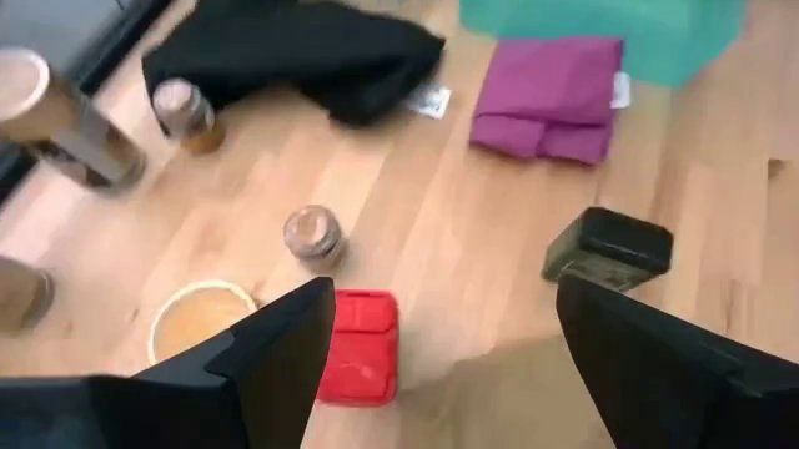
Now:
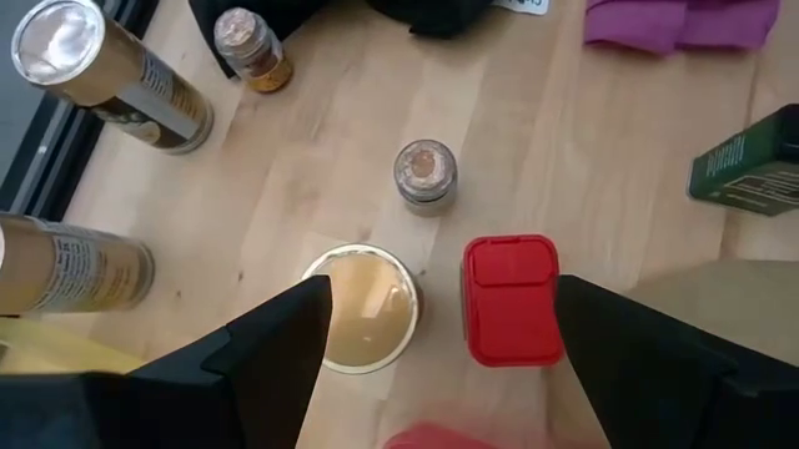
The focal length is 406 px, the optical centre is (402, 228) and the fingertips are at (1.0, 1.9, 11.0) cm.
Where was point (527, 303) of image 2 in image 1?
[367, 348]
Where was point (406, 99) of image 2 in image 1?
[317, 171]
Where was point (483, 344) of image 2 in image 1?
[326, 382]
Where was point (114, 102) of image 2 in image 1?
[47, 143]
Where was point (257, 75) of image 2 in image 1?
[190, 137]
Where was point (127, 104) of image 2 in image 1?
[60, 145]
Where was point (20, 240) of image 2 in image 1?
out of view
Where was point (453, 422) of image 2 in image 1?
out of view
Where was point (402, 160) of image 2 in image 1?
[292, 220]
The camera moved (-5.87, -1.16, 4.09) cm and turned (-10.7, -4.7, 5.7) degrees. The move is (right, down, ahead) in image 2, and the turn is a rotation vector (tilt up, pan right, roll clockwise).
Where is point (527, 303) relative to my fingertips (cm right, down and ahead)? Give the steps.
Same point in image 1: (367, 348)
Lens distortion: small
With the camera's turn undone = (367, 348) rotated by (10.7, 4.7, -5.7) degrees = (409, 270)
Parallax in x = 409 − 527 = -118 px
Pixels from centre = 409 − 402 = 7 px
Depth = (focal length × move right − pixels from centre × move ahead) ÷ parallax = (406 × (-5.87) − 7 × 4.09) ÷ (-118) = (-2383.22 − 28.63) ÷ (-118) = -2411.85 ÷ (-118) = 20.4 cm
Right of the camera = (x − centre x) × depth ÷ focal length = (527 − 402) × 20.4 ÷ 406 = 6.3 cm
Down from the camera = (y − centre y) × depth ÷ focal length = (303 − 228) × 20.4 ÷ 406 = 3.8 cm
Offset = (right, down, depth) − fingertips = (6.3, 3.8, 20.4) − (1.0, 1.9, 11.0) = (5.3, 1.9, 9.4) cm
Would closing now pinch that exact spot? no
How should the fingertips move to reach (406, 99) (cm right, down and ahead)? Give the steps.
Same point in image 1: (317, 171)
Lens distortion: small
With the camera's turn undone = (317, 171) rotated by (10.7, 4.7, -5.7) degrees = (339, 100)
Parallax in x = 339 − 406 = -67 px
Pixels from centre = 339 − 402 = -63 px
Depth = (focal length × move right − pixels from centre × move ahead) ÷ parallax = (406 × (-5.87) − (-63) × 4.09) ÷ (-67) = (-2383.22 − (-257.67)) ÷ (-67) = -2125.55 ÷ (-67) = 31.7 cm
Right of the camera = (x − centre x) × depth ÷ focal length = (406 − 402) × 31.7 ÷ 406 = 0.3 cm
Down from the camera = (y − centre y) × depth ÷ focal length = (99 − 228) × 31.7 ÷ 406 = -10.1 cm
Offset = (right, down, depth) − fingertips = (0.3, -10.1, 31.7) − (1.0, 1.9, 11.0) = (-0.7, -12.0, 20.7) cm
Would closing now pinch that exact spot? no
